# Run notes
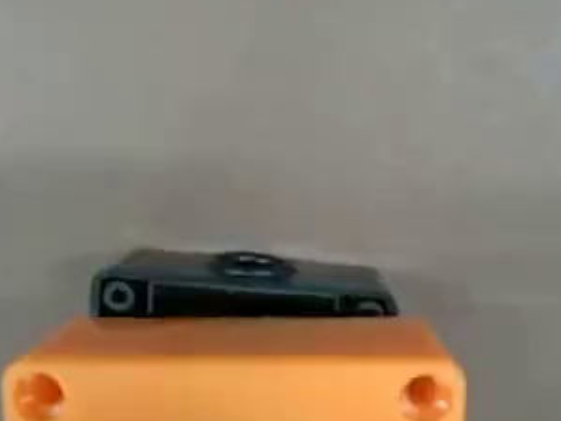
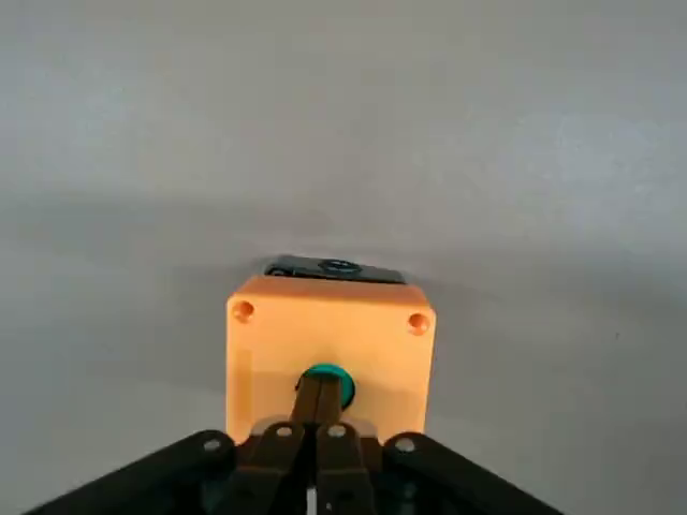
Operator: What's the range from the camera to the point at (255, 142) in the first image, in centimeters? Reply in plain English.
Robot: Looking through the camera, the point at (255, 142) in the first image is about 19.2 cm away.
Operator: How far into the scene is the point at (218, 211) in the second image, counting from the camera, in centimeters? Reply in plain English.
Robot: In camera coordinates, the point at (218, 211) in the second image has a depth of 22.5 cm.
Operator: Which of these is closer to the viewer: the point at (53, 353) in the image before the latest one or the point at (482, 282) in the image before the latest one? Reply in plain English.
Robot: Comparing how far the point at (53, 353) in the image before the latest one and the point at (482, 282) in the image before the latest one are from the camera, the nearer is the point at (53, 353) in the image before the latest one.
